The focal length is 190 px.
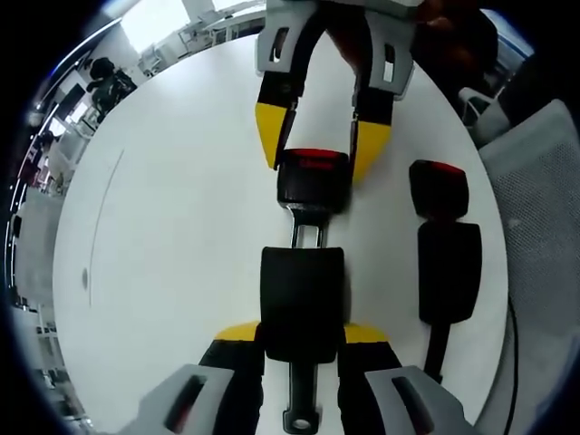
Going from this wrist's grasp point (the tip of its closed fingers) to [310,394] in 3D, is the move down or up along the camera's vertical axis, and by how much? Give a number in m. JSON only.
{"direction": "down", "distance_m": 0.065}

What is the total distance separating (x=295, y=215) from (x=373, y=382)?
0.375 feet

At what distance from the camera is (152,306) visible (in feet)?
0.464

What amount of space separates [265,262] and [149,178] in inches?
8.05

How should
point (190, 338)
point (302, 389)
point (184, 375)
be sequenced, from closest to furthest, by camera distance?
point (184, 375) < point (302, 389) < point (190, 338)

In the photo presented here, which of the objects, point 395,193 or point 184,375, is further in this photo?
point 395,193

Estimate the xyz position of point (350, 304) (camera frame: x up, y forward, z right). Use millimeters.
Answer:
(-54, 128, 38)

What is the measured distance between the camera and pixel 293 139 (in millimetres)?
170

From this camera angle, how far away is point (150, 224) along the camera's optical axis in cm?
16.5

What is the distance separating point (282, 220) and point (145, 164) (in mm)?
222

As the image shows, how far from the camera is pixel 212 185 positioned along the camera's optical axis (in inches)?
6.55

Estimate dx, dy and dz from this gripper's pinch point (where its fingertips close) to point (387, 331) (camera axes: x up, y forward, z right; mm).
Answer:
(-18, 3, 64)

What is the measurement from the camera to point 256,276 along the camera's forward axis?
5.52 inches

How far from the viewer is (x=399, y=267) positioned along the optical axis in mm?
130

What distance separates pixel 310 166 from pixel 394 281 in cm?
10.5

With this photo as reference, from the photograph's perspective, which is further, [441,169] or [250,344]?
[441,169]

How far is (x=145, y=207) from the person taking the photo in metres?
0.173

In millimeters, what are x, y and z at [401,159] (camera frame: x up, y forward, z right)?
(66, 153, 98)

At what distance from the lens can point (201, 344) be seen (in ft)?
0.423

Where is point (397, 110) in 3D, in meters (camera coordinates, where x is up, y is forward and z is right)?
(0.142, 0.171, 0.117)

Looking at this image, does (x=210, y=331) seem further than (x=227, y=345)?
Yes

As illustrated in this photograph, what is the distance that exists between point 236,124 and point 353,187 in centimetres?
14.7

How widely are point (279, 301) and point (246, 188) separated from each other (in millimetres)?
101

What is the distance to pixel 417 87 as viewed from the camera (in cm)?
18.3

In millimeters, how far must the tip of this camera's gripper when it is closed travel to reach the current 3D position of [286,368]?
49

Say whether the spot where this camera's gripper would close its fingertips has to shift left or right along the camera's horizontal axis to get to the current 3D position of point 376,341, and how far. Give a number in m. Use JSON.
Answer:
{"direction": "right", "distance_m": 0.034}

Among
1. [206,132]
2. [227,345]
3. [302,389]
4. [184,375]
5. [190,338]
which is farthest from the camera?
[206,132]
